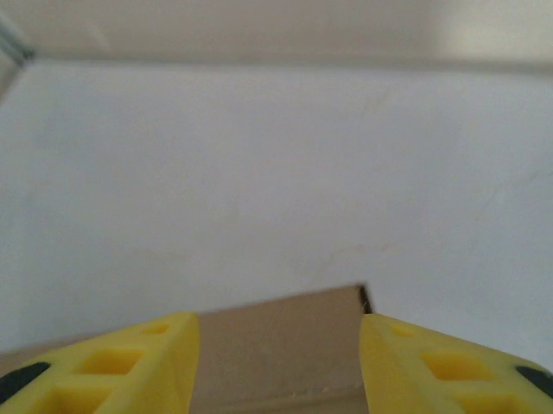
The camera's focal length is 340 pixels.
Comparing the surface at 429,116 and the surface at 471,213, the more distant object is the surface at 429,116.
The depth at the surface at 443,310 is 0.304 meters.
The distance from the camera to the surface at 127,100 is 0.517 meters.
Going straight from the surface at 543,129 to the surface at 429,116 covers 0.112 meters.
Measured in 3D, the distance from the surface at 443,310 to the surface at 37,199 is 0.528 meters.
The z-distance from the camera to the surface at 543,129 is 0.350 meters.
The straight-line distance between the surface at 471,213 and the surface at 127,100 is 0.489 meters.
Ranking the surface at 37,199 and the surface at 108,275 by depth, the farther comes out as the surface at 37,199.
